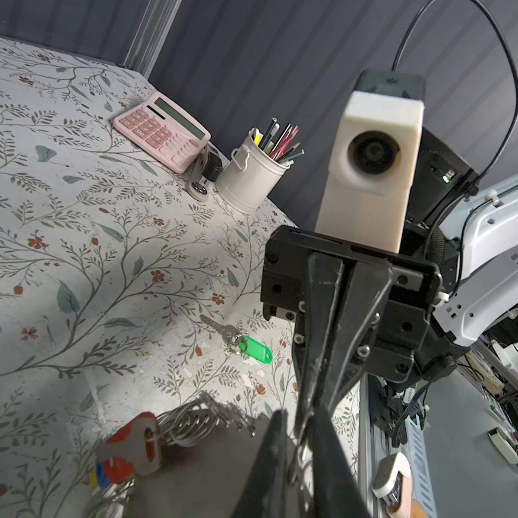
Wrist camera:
Question: Is the green tag at pixel (254, 348) leftward or rightward of the gripper?
Answer: left

Question: Forward distance along the gripper's axis, fingertips to the green tag at pixel (254, 348) (cm)?
Answer: 21

